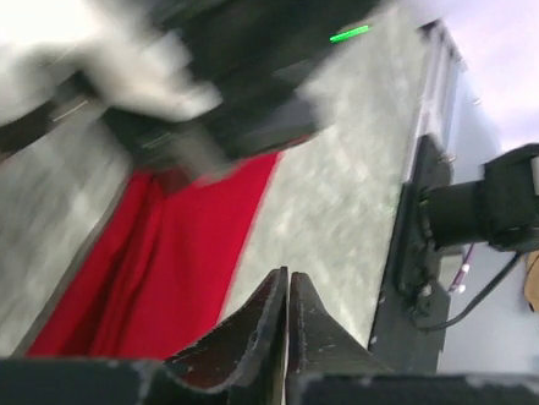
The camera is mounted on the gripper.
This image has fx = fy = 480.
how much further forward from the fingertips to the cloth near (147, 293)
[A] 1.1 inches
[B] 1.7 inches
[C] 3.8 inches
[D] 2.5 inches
B
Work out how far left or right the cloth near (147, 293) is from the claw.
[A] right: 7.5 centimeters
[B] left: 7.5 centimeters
B
